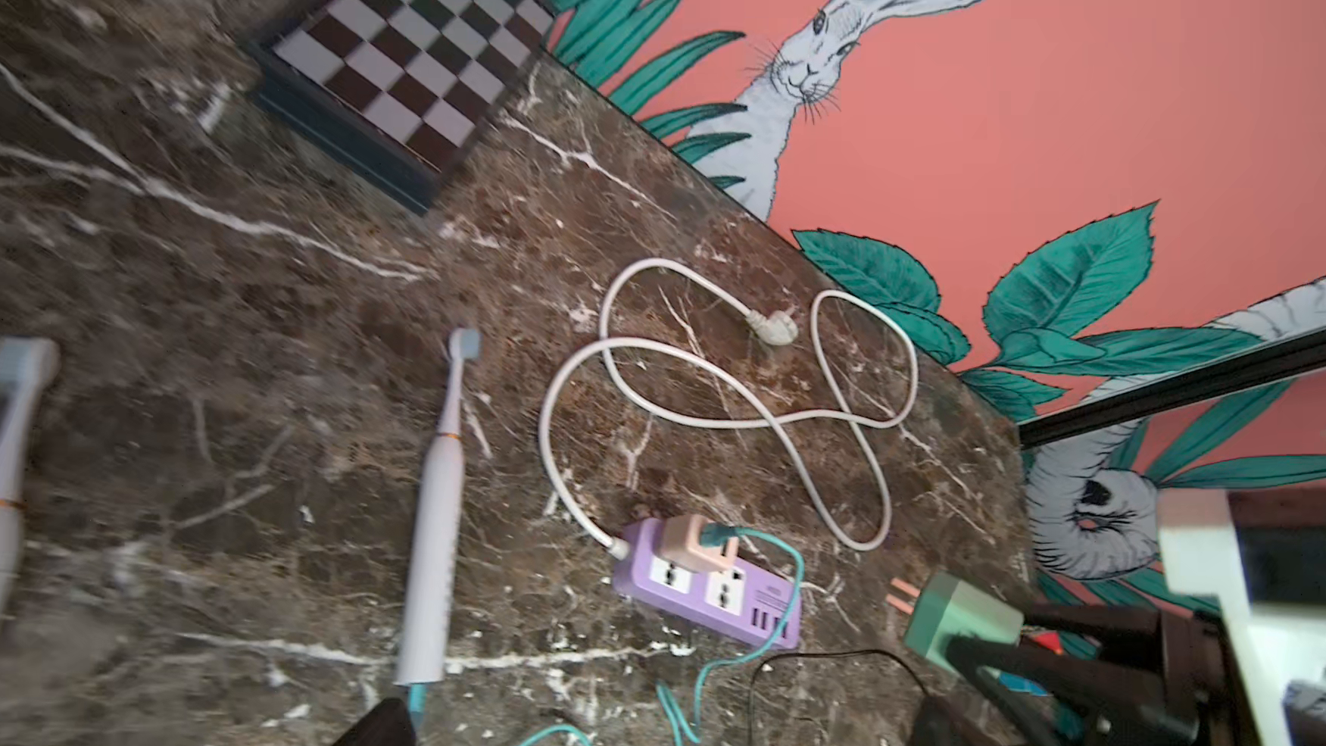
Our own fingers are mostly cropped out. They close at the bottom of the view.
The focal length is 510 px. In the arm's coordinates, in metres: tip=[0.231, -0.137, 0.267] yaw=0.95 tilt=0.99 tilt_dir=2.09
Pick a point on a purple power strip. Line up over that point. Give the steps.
Purple power strip: pixel (734, 601)
Where the gripper would land: (425, 683)
Offset right in the picture ≈ 0.210 m
Offset up in the picture ≈ 0.049 m
Picture right, in the arm's axes = (cos(yaw), sin(yaw)) = (cos(0.95), sin(0.95)) = (0.582, 0.813)
Picture up, in the arm's axes = (-sin(yaw), cos(yaw)) = (-0.813, 0.582)
Move = offset right × picture right + offset up × picture up = 0.210 × (0.582, 0.813) + 0.049 × (-0.813, 0.582) = (0.082, 0.199) m
Goal = tip + move = (0.231, -0.137) + (0.082, 0.199) = (0.313, 0.062) m
Distance to move = √(0.082² + 0.199²) = 0.215 m
Already lined up (within 0.02 m)? 0.215 ≥ 0.02, so no
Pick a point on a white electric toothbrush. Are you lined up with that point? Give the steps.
White electric toothbrush: pixel (437, 522)
Where the gripper would land: (425, 683)
Offset right in the picture ≈ -0.006 m (measured parallel to the ground, though from here the point appears right of the landing spot)
Offset up in the picture ≈ 0.082 m
Picture right, in the arm's axes = (cos(yaw), sin(yaw)) = (cos(0.95), sin(0.95)) = (0.582, 0.813)
Picture up, in the arm's axes = (-sin(yaw), cos(yaw)) = (-0.813, 0.582)
Move = offset right × picture right + offset up × picture up = -0.006 × (0.582, 0.813) + 0.082 × (-0.813, 0.582) = (-0.070, 0.043) m
Goal = tip + move = (0.231, -0.137) + (-0.070, 0.043) = (0.161, -0.094) m
Distance to move = √((-0.070)² + 0.043²) = 0.082 m
Lined up (within 0.02 m)? 0.082 ≥ 0.02, so no
